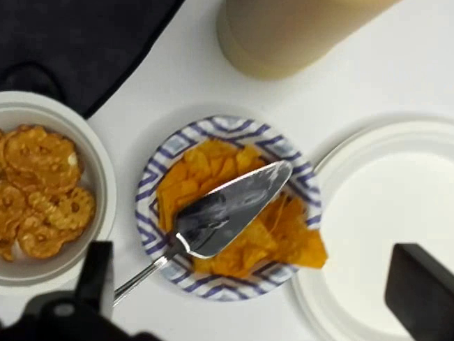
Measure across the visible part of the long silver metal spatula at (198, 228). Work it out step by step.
Real size ≈ 4.6 cm
Opposite edges: (185, 207), (215, 254)
Size in the image = √((215 - 185)² + (254 - 207)²) = 56 px
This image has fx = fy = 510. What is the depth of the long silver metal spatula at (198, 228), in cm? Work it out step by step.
Distance from the camera = focal length · real size / size in the image = 510 · 4.6 / 56 = 41.9 cm
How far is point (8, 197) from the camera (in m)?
0.415
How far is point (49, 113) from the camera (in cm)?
39.3
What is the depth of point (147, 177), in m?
0.410
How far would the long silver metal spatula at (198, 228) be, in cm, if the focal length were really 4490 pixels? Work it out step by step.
Distance from the camera = focal length · real size / size in the image = 4490 · 4.6 / 56 = 368.8 cm
